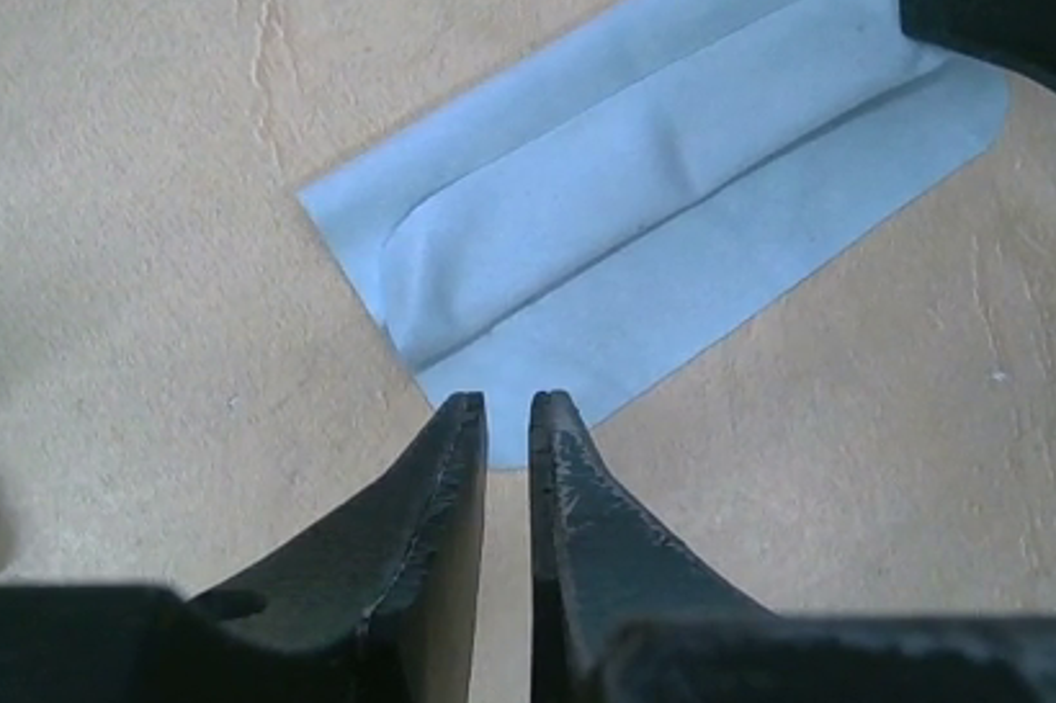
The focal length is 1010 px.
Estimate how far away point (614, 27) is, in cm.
19.5
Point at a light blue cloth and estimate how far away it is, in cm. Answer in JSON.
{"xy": [578, 225], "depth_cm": 19.0}
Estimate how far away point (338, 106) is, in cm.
18.7
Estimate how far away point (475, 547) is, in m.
0.121
